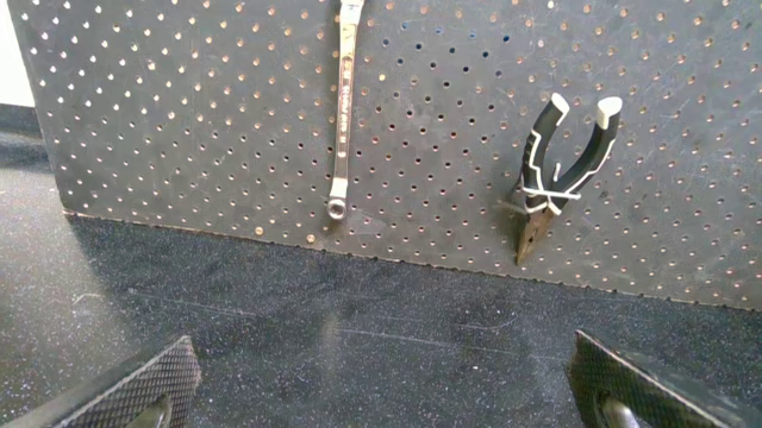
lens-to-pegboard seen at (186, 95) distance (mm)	331
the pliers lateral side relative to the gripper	right
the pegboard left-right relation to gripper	left
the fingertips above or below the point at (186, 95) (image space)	below
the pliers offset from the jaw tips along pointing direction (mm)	213
